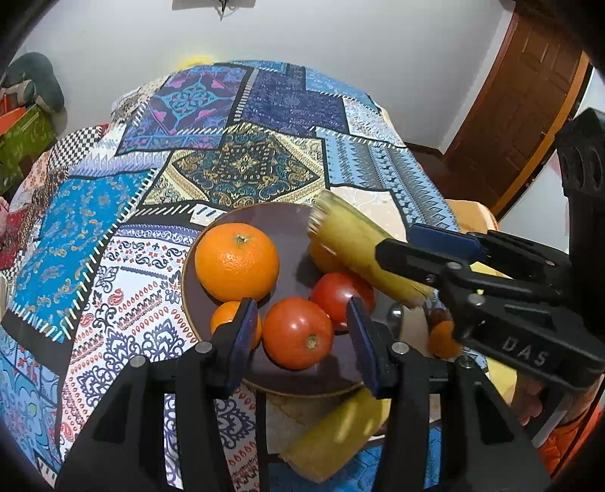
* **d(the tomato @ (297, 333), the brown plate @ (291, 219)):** 0.136 meters
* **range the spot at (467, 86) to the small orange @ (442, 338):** 2.220 meters
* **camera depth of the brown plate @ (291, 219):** 0.241 meters
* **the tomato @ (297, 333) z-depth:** 0.129 meters
